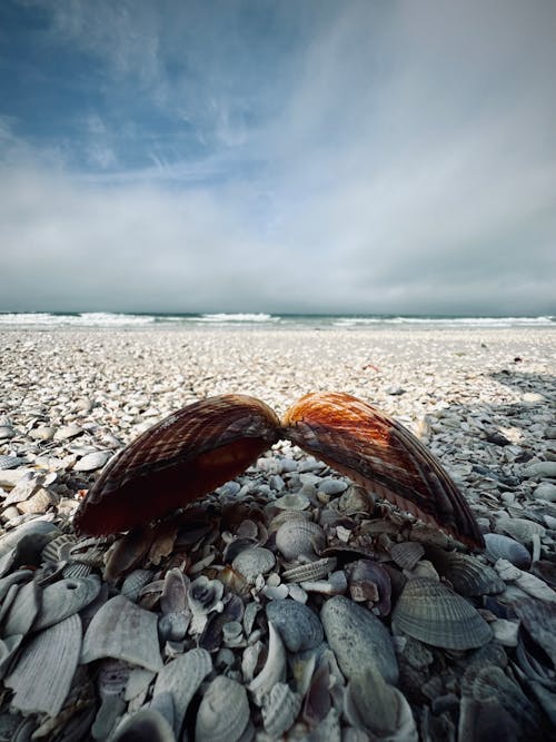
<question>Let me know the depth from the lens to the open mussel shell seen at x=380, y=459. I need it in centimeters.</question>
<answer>12.4 centimeters</answer>
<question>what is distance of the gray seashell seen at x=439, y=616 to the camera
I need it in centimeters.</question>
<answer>10.8 centimeters</answer>
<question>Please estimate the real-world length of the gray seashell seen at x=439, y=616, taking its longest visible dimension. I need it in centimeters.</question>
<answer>2.8 centimeters</answer>
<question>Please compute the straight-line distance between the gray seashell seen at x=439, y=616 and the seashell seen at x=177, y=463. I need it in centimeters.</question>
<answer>9.0 centimeters</answer>
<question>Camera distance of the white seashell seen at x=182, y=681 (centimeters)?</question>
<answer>9.7 centimeters</answer>
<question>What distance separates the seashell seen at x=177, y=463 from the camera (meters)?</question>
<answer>0.125 meters</answer>
